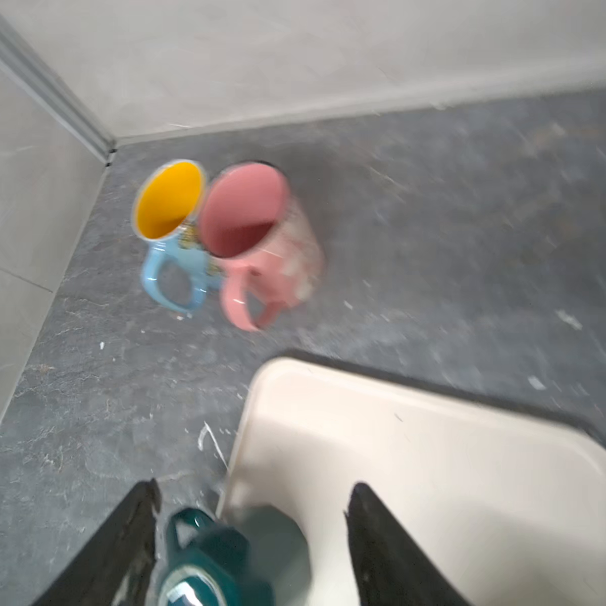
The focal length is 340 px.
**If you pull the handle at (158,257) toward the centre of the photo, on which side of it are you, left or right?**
Right

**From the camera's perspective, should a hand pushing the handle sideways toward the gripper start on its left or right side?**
Left

